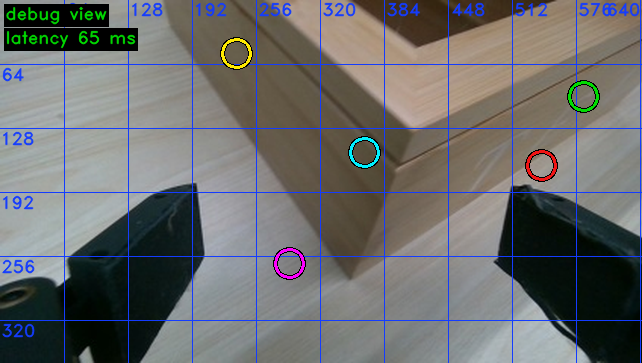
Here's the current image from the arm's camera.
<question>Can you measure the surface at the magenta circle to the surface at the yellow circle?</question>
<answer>around 0.095 m</answer>
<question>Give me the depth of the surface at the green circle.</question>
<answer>around 0.141 m</answer>
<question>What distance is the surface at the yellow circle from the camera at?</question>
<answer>around 0.145 m</answer>
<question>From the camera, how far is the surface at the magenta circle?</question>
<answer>around 0.141 m</answer>
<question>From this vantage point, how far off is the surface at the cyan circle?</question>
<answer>around 0.090 m</answer>
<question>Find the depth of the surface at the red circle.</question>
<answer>around 0.187 m</answer>
